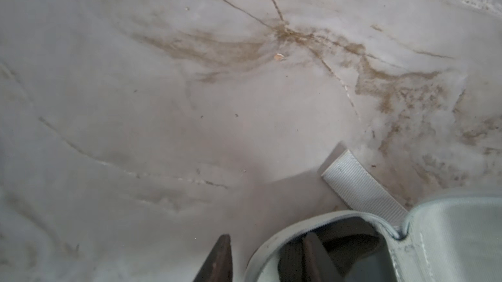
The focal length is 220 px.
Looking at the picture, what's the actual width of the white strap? 2.3 cm
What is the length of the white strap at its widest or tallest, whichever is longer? 5.7 cm
